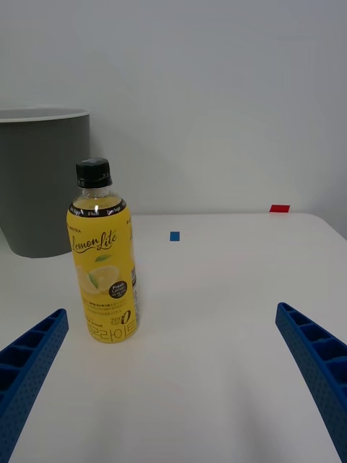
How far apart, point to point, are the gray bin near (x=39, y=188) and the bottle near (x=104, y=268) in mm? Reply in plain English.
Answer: They're about 226 mm apart.
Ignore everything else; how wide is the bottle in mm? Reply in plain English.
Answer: roughly 60 mm
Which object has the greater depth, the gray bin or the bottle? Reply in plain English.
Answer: The farther one is the gray bin.
